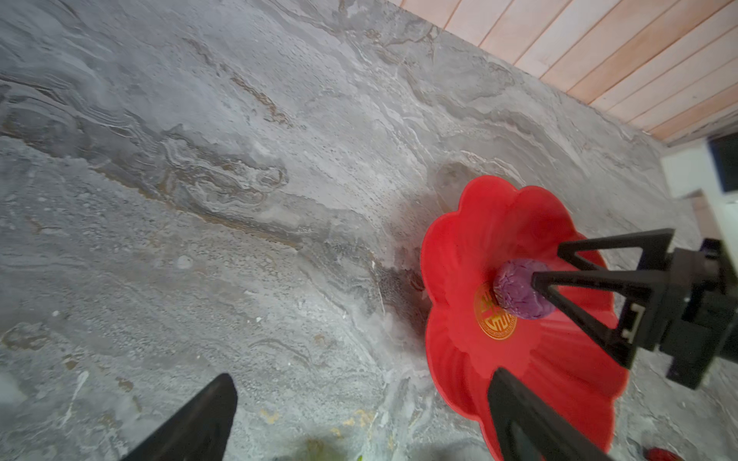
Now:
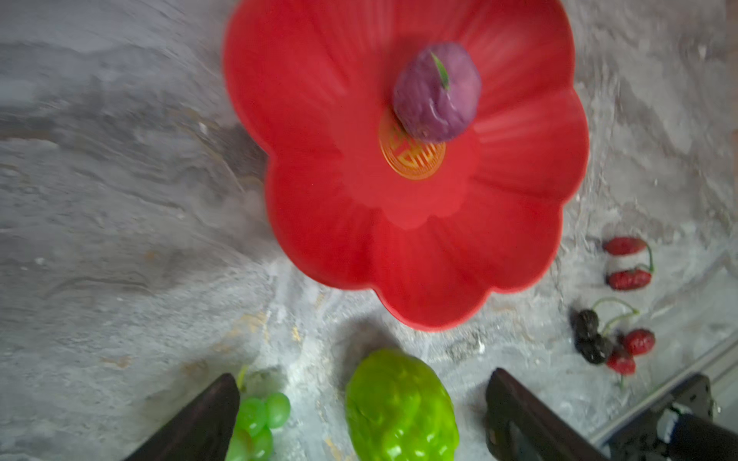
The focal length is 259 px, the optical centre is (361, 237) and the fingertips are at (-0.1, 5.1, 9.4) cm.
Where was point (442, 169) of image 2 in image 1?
[513, 338]
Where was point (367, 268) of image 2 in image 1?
[470, 402]
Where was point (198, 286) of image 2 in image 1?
[337, 372]
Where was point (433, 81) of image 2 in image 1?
[532, 282]
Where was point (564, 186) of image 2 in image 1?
[610, 383]
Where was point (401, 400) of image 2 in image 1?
out of view
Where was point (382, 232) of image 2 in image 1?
[469, 373]
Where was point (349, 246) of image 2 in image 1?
[453, 378]
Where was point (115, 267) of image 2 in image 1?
[296, 339]
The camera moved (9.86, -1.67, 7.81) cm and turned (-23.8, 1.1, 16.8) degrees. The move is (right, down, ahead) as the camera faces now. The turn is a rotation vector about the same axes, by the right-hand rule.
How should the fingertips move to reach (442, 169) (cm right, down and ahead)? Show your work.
In image 1: (513, 338)
Lens distortion: small
Without the rotation = (513, 338) rotated by (23.8, -1.1, -16.8) degrees = (507, 182)
Disparity in x = 507 - 442 = 65 px
Pixels from centre = 507 - 361 = 146 px
Depth = (focal length × move right - pixels from centre × move ahead) / disparity = (259 × 9.86 - 146 × 7.81) / 65 = (2553.74 - 1140.26) / 65 = 1413.48 / 65 = 21.7 cm
Right of the camera ≈ 6.8 cm
Down from the camera ≈ -5.3 cm
Offset = (right, down, depth) - fingertips = (6.8, -5.3, 21.7) - (-0.1, 5.1, 9.4) = (6.9, -10.4, 12.3) cm
Would the fingertips close on that exact spot? no
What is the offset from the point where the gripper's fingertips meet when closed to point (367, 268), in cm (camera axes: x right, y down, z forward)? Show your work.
In image 1: (470, 402)
Lens distortion: small
Without the rotation = (470, 402) rotated by (23.8, -1.1, -16.8) degrees = (474, 246)
Disparity in x = 474 - 367 = 107 px
Pixels from centre = 474 - 361 = 113 px
Depth = (focal length × move right - pixels from centre × move ahead) / disparity = (259 × 9.86 - 113 × 7.81) / 107 = (2553.74 - 882.53) / 107 = 1671.21 / 107 = 15.6 cm
Right of the camera ≈ 0.3 cm
Down from the camera ≈ 1.7 cm
Offset = (right, down, depth) - fingertips = (0.3, 1.7, 15.6) - (-0.1, 5.1, 9.4) = (0.4, -3.4, 6.2) cm
Would the fingertips close on that exact spot? no
